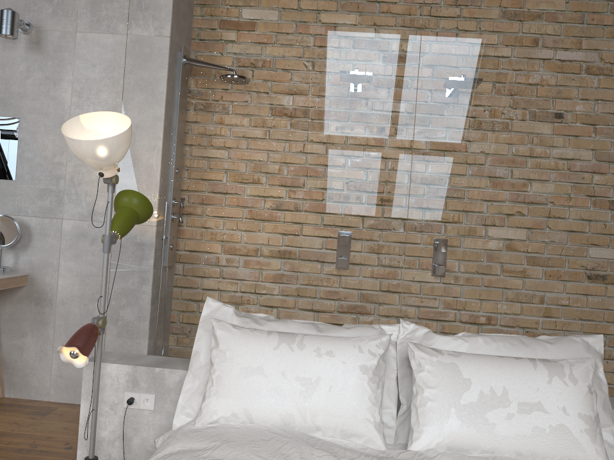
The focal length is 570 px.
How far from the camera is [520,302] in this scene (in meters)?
2.62

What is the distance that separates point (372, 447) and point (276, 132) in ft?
4.78

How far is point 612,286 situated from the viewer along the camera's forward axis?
259 centimetres

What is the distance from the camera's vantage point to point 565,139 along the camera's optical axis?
2.60 metres

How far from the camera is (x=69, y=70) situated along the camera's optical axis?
3.42m

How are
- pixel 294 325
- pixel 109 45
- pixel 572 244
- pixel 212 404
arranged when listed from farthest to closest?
pixel 109 45 > pixel 572 244 > pixel 294 325 > pixel 212 404

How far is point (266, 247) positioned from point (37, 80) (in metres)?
1.89

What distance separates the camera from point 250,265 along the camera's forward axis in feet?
8.90

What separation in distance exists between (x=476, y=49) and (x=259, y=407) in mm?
1856

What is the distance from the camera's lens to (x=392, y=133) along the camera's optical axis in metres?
2.66

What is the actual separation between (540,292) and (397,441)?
0.99 m

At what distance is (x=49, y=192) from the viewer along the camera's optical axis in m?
3.44

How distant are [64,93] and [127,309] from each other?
1.50 metres

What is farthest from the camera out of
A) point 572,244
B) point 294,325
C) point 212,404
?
point 572,244

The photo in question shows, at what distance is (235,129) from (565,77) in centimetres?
155

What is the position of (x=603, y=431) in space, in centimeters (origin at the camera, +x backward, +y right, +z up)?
(-221, 116, -79)

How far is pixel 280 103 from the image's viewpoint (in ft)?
8.85

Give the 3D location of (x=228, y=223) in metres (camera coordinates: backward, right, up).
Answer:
(-2.72, -0.37, 0.03)

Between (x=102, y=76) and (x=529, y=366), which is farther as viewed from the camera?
(x=102, y=76)

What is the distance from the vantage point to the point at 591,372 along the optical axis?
2153mm

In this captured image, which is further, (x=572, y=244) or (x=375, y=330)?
(x=572, y=244)

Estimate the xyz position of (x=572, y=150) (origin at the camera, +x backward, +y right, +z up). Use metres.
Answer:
(-2.60, 1.22, 0.37)
